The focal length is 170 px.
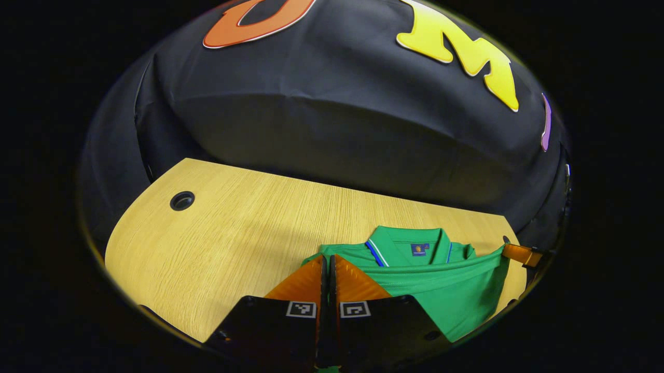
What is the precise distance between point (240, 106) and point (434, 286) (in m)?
0.460

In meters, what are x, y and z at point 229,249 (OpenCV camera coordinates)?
(-0.127, 0.086, 0.166)

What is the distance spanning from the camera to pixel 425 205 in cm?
31.9

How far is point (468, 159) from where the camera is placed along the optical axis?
250mm

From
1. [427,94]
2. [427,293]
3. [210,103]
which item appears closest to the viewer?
[427,293]

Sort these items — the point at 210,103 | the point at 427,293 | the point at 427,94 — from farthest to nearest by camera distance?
the point at 210,103 → the point at 427,94 → the point at 427,293

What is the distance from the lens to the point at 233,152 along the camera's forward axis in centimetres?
30.9

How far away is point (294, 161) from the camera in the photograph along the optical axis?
31.4cm

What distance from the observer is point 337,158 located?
0.298m

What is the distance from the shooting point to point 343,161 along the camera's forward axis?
0.989 feet

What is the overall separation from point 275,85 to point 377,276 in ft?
1.170

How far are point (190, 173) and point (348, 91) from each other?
357 mm

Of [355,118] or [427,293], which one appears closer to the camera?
[427,293]

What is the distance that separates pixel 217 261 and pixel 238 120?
274mm

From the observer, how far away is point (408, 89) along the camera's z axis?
0.197 metres

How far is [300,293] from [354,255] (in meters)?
0.137

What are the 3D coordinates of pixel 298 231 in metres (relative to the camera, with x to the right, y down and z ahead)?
(-0.045, 0.066, 0.216)

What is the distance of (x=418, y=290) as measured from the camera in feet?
0.516

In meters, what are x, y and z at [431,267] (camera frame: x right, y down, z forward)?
(0.144, 0.130, 0.182)

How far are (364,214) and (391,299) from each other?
0.682 ft

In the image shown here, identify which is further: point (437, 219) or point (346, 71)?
point (437, 219)

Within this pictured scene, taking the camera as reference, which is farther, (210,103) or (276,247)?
(210,103)

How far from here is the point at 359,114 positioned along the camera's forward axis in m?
0.238
